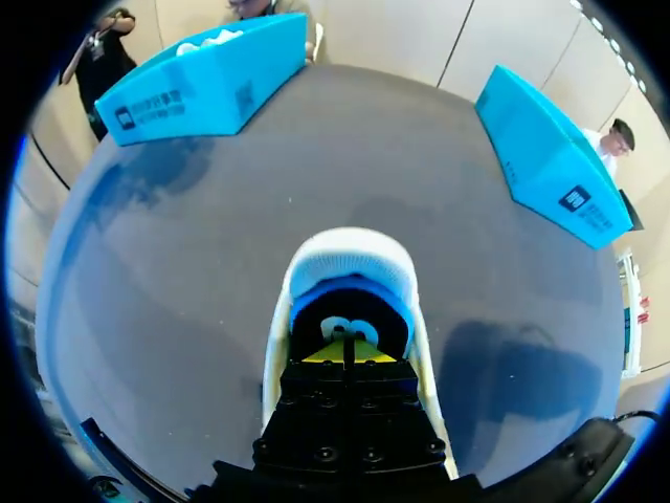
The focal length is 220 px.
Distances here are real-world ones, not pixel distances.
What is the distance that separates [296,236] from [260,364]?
0.378 feet

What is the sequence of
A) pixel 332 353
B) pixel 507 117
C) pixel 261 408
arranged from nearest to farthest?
pixel 332 353, pixel 261 408, pixel 507 117

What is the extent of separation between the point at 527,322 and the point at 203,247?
1.182ft

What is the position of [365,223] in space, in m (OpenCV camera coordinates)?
(0.015, -0.032, 0.208)

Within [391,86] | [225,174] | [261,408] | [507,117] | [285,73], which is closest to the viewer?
[261,408]

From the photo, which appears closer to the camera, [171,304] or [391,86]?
[171,304]

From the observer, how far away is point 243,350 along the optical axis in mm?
152

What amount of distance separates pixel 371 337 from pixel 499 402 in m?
0.194

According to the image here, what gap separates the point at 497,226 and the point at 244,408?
0.332 m

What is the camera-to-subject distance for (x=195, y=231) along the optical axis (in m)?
0.184

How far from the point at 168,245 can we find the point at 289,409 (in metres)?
0.214

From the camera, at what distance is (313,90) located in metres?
0.299

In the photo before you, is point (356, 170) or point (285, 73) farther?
point (285, 73)

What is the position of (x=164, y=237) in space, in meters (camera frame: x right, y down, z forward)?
(-0.201, -0.022, 0.176)

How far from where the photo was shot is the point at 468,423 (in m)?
0.145

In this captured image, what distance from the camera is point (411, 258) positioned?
20.0 cm

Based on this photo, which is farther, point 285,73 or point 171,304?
point 285,73

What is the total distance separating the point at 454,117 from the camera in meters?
0.323

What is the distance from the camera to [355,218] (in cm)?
20.9

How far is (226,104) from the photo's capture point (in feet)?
0.631

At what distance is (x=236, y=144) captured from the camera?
232 millimetres

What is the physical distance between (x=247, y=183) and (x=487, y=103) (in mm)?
479

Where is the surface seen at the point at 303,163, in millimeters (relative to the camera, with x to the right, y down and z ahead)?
(-53, -105, 228)
